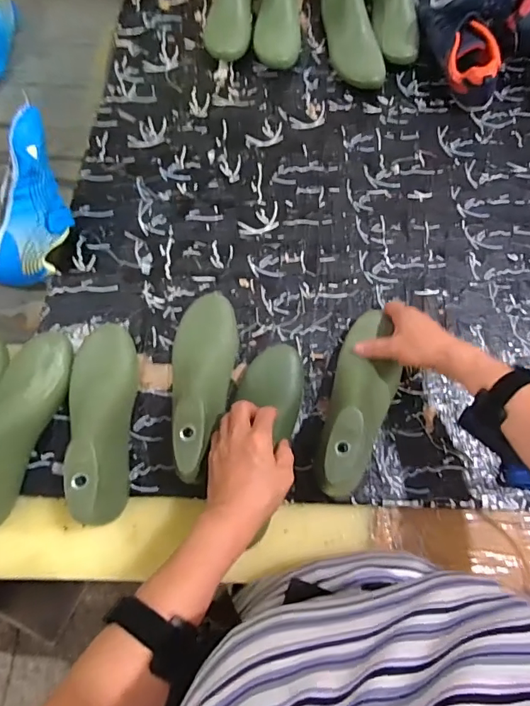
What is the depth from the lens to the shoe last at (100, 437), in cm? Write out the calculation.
Opposite edges: (109, 323), (90, 525)
Actual size parallel to the image plane ≈ 22.8 cm
Size in the image = √((109 - 90)² + (525 - 323)²) = 203 px
Focal length ≈ 450 px
Distance = focal length × actual size / size in the image = 450 × 22.8 / 203 = 50.5 cm
